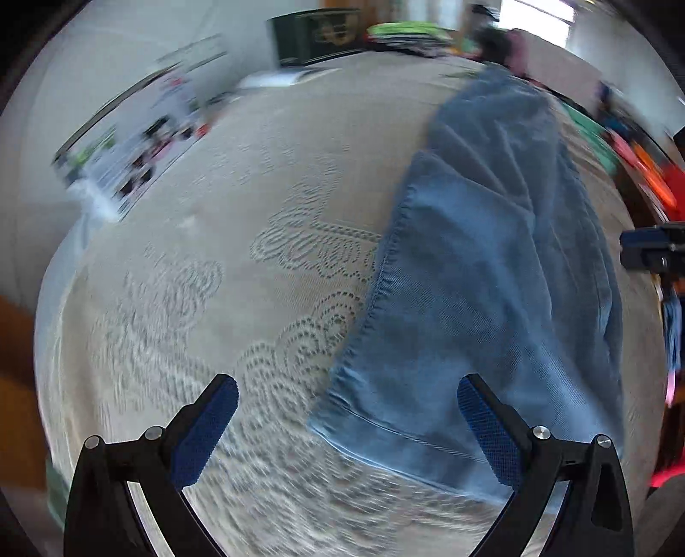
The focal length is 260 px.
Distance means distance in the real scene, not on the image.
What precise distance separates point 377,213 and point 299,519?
22.4 centimetres

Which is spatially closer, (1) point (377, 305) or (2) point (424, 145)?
(1) point (377, 305)

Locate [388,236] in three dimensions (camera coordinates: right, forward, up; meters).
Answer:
(0.033, 0.190, 0.045)

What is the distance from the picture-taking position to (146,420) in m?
0.132

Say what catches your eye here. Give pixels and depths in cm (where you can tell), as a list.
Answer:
- dark green box (317, 36)
- cream lace cloth (192, 266)
- blue denim garment (492, 256): 17.2 cm

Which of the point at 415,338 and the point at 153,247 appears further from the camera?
the point at 153,247

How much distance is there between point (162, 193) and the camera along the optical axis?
0.257m

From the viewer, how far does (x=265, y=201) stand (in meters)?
0.224

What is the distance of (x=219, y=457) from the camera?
0.124 metres

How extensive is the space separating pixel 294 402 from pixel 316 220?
0.140m

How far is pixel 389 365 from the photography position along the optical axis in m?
0.142

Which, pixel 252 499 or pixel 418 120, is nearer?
pixel 252 499

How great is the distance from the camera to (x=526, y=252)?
16.9 centimetres

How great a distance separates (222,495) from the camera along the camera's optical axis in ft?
0.365

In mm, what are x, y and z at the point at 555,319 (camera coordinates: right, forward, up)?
(153, 145, -17)

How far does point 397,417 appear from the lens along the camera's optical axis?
128 millimetres

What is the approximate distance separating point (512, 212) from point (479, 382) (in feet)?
0.559

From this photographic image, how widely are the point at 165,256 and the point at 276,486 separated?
8.37 inches
